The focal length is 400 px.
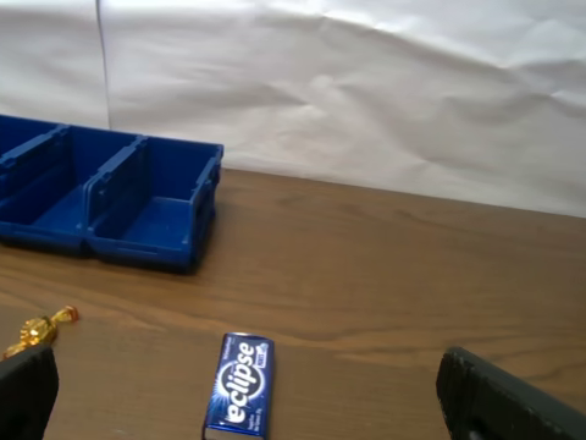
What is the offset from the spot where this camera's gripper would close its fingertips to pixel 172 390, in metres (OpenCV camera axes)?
(-0.074, 0.088, 0.172)

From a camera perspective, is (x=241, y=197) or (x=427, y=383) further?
(x=241, y=197)

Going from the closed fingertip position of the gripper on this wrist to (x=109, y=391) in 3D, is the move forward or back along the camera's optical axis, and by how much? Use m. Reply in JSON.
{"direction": "forward", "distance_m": 0.162}

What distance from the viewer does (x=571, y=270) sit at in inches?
20.00

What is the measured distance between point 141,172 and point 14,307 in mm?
197

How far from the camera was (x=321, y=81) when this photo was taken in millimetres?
552

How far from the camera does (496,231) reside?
568mm

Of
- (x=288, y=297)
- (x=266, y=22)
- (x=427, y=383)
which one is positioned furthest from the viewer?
(x=266, y=22)

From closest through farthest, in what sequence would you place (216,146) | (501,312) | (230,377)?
(230,377) < (501,312) < (216,146)

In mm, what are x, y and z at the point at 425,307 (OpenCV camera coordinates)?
(127, 85, 400)

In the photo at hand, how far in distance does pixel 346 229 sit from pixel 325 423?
0.903ft

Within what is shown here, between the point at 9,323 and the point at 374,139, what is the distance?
494 millimetres

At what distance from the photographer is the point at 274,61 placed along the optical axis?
53.8cm

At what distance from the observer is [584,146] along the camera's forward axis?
1.939ft

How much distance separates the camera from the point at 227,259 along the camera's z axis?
1.362 feet

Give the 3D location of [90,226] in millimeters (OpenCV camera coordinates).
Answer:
(-184, 6, 347)

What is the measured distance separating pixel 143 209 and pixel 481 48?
46.9 centimetres

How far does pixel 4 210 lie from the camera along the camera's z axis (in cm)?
35.8

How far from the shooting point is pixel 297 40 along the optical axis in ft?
1.723

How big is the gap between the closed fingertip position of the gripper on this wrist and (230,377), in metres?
0.178

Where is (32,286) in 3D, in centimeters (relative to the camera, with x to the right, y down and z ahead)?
(-23.2, 5.9, 33.2)

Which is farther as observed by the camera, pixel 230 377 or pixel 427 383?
pixel 427 383

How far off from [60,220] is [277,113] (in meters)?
0.321

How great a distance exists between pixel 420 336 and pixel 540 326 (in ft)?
0.425

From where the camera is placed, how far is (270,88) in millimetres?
557

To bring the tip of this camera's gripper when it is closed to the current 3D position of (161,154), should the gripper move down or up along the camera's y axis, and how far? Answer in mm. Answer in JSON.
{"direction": "up", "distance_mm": 111}

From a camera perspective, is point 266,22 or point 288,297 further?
point 266,22
